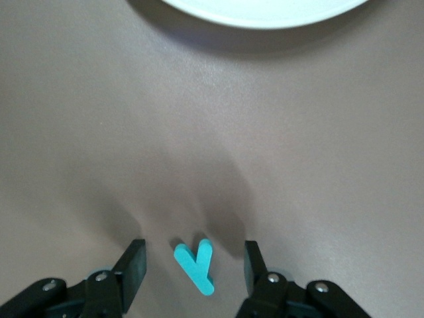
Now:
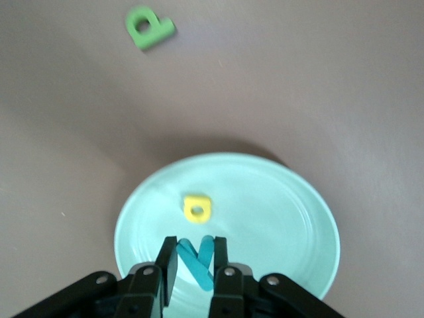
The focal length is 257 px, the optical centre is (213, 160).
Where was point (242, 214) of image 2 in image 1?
out of view
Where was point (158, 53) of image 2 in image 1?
out of view
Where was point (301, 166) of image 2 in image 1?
out of view
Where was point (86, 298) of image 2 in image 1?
on the gripper
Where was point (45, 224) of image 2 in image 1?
out of view
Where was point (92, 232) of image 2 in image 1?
out of view
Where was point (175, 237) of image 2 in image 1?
on the gripper
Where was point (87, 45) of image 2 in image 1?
out of view
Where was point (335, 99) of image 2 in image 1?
out of view
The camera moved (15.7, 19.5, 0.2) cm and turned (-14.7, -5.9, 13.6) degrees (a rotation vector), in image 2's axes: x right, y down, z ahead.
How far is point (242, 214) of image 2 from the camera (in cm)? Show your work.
In image 1: out of view, so can't triangulate
Depth by eye ≈ 23.6 cm
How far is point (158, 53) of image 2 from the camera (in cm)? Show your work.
In image 1: out of view, so can't triangulate
Depth by eye ≈ 19.8 cm
